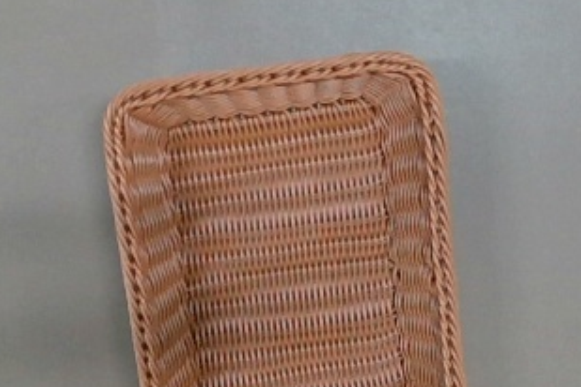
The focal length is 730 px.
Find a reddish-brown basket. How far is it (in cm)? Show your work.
Location: (281, 190)
Edges: (131, 307), (451, 265)
Size in pixels = √((451 − 131)² + (307 − 265)²) = 323 px
Physical size ≈ 24.2 cm
Depth = focal length × physical size ÷ size in pixels = 730 × 24.2 ÷ 323 = 54.7 cm
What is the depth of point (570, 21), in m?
0.572
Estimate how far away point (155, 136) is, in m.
0.564
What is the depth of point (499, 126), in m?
0.583
